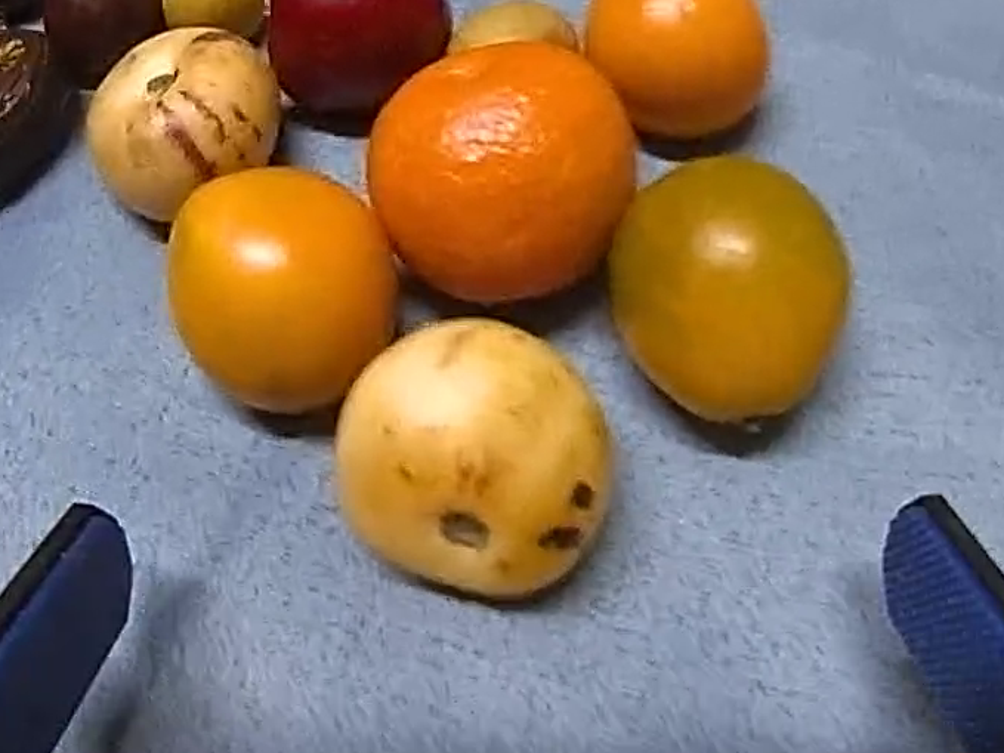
Query: Viewed from the camera, which direction does the pale tan fruit seen at (469, 435) move if it trades places with the orange tomato seen at (281, 268): right or left?
Result: left
Query: For an observer opposite the camera and looking at it, does the orange tomato seen at (281, 268) appear to the left of the mandarin seen at (503, 161)?
Result: no
Query: If this picture were rotated 90 degrees clockwise, which of the orange tomato seen at (281, 268) or the pale tan fruit seen at (469, 435) would be further left?
Result: the pale tan fruit
